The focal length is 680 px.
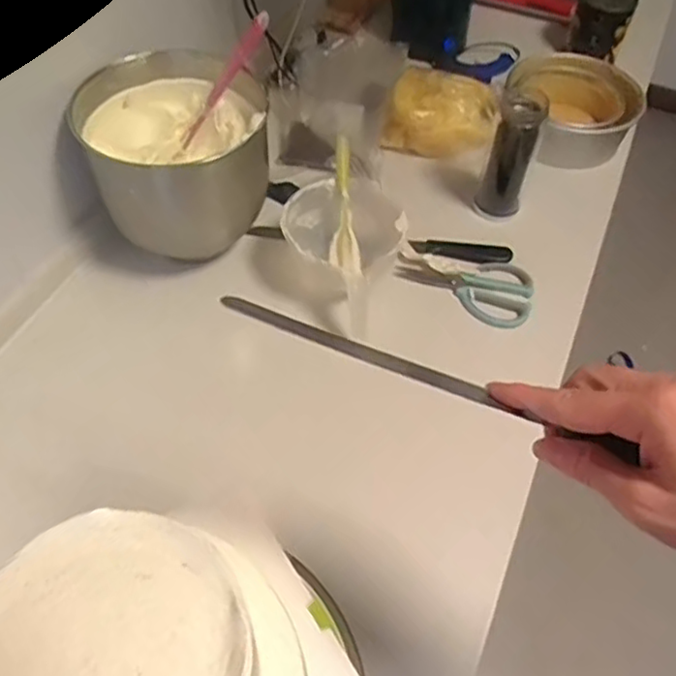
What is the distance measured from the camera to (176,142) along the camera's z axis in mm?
837

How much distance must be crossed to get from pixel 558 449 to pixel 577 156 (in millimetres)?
838

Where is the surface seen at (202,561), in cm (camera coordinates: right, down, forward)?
(-7.5, 12.3, 37.3)

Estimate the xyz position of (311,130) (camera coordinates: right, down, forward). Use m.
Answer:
(-0.042, -0.324, 1.055)

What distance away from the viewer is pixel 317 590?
1.787ft

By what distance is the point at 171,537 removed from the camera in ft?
1.250

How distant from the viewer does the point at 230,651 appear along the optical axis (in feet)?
1.135

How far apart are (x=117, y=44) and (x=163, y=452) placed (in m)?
0.665

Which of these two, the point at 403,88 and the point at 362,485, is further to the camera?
the point at 403,88

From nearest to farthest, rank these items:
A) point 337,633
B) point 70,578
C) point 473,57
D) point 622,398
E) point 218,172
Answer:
point 622,398
point 70,578
point 337,633
point 218,172
point 473,57

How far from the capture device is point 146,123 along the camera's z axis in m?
0.876

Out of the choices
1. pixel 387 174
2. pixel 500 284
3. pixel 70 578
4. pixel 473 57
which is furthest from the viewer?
pixel 473 57

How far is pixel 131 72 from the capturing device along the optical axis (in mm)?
807

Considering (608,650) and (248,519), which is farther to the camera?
(608,650)

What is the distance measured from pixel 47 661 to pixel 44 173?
2.037 feet

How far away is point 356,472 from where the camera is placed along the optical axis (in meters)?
0.705

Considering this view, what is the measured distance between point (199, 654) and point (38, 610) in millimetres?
90

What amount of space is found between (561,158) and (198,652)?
967 millimetres

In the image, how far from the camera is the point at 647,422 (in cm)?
31.5

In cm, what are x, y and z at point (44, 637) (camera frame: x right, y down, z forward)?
(-15.2, 15.5, 35.0)

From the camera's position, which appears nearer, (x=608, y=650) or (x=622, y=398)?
(x=622, y=398)

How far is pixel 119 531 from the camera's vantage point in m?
0.383

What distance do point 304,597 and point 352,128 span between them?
72.3 centimetres
